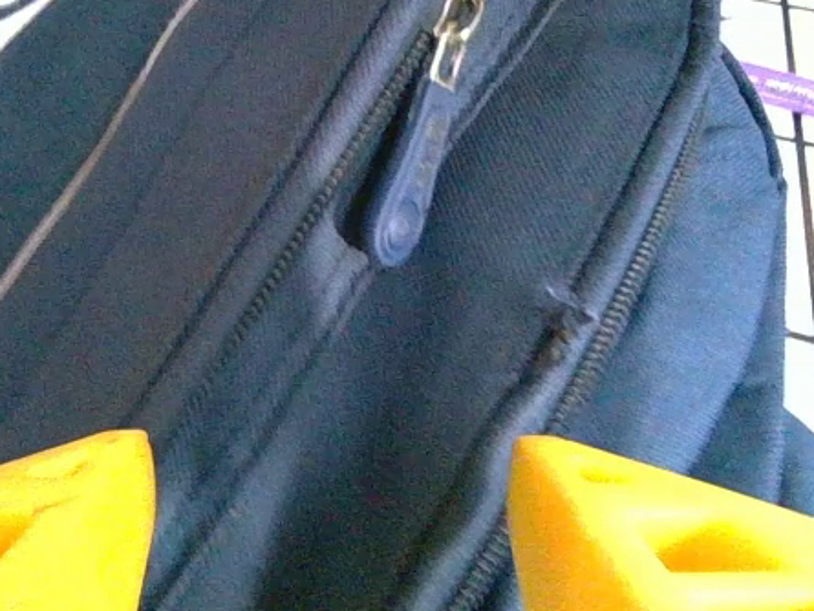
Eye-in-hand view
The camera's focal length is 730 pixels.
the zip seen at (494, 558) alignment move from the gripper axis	Right: 2.3 centimeters, down: 1.6 centimeters.
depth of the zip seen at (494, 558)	10.1 centimeters.
